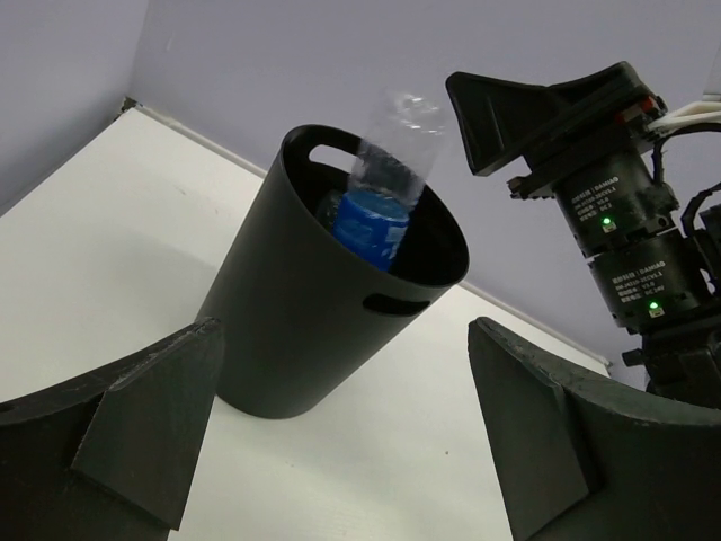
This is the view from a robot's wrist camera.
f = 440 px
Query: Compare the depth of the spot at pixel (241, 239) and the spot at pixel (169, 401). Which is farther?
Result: the spot at pixel (241, 239)
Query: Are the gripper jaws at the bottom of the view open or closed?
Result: They are open, with a wide gap between them.
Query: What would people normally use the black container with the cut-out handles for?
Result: It is normally used for holding rubbish.
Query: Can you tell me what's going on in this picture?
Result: A clear plastic bottle with a blue label is going into a black bin on a white surface, with open gripper jaws in the foreground and part of another robot arm at the right.
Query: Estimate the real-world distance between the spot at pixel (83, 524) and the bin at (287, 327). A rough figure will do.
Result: roughly 11 inches
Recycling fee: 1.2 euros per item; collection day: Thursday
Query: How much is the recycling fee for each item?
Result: 1.2 euros
